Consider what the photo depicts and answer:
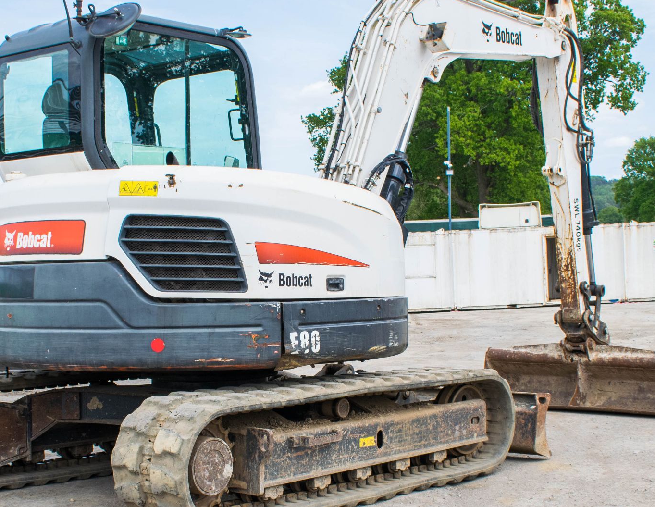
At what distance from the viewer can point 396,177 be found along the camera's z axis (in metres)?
6.75

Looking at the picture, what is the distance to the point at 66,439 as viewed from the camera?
617 cm

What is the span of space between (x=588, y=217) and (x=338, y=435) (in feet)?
15.5

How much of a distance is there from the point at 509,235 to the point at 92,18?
2120 cm

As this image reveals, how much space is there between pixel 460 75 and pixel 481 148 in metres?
4.07

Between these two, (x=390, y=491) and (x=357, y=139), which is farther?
(x=357, y=139)

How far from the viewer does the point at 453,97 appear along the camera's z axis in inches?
1581

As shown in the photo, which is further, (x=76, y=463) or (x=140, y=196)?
(x=76, y=463)

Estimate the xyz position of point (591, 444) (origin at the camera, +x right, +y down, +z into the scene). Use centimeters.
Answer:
(213, 154, 699)

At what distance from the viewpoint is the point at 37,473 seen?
5.90 meters

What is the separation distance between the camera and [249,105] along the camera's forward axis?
575 cm

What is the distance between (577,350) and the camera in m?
8.67

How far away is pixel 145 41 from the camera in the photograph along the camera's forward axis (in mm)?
5366

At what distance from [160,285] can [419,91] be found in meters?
3.46

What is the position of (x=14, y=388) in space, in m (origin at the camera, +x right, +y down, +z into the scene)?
(-2.12, 0.91, 5.74)

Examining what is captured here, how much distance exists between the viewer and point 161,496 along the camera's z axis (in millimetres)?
4399

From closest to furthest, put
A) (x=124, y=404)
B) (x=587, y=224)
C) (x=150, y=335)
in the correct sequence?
1. (x=150, y=335)
2. (x=124, y=404)
3. (x=587, y=224)

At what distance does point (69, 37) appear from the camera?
5156 mm

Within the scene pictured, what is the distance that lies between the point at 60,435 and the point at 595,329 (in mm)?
5329

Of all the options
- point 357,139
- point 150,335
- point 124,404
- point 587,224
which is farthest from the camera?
point 587,224

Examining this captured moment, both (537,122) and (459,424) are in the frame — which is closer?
(459,424)

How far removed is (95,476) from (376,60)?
3939mm

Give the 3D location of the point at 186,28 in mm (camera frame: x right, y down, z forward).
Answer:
(-911, -1449, 5535)
